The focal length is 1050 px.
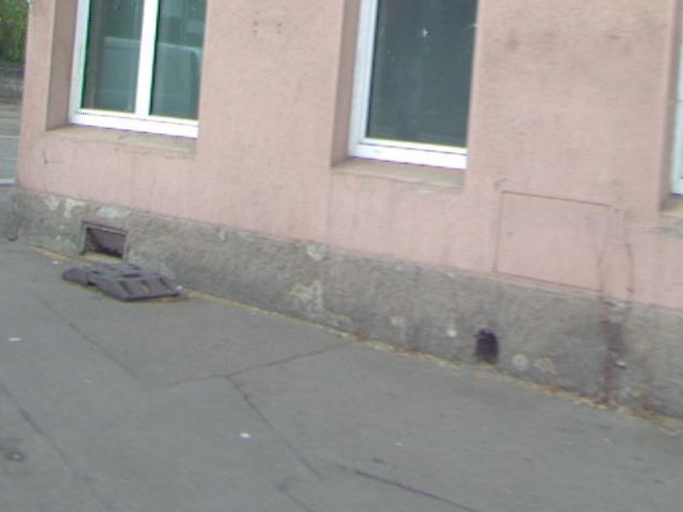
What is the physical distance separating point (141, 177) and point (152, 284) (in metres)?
0.92

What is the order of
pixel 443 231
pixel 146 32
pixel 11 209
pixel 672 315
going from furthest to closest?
pixel 11 209 > pixel 146 32 > pixel 443 231 > pixel 672 315

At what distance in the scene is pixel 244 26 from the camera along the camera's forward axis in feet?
23.2

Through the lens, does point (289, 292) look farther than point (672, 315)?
Yes

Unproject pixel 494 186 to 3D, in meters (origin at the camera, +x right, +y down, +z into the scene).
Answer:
(0.88, -0.38, 6.00)

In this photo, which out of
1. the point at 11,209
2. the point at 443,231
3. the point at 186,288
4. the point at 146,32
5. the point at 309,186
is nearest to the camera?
the point at 443,231

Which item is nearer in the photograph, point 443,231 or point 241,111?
point 443,231

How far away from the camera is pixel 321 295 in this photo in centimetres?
677

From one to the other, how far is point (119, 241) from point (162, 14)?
1683 millimetres

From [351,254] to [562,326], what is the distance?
150cm

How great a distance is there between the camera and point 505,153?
5.96 m

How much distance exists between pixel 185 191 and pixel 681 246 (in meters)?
3.57

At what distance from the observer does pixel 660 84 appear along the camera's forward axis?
5409mm

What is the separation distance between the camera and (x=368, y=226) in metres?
6.56

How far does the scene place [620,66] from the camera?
5510 mm

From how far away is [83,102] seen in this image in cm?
847

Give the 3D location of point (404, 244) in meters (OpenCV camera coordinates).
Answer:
(0.39, -0.07, 6.41)

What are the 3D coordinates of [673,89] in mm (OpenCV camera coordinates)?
(1754, -842, 5411)

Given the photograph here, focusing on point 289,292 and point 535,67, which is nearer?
point 535,67

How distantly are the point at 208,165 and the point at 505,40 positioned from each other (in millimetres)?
2405

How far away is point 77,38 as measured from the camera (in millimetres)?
8443

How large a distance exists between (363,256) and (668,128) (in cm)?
207

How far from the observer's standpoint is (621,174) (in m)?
5.54
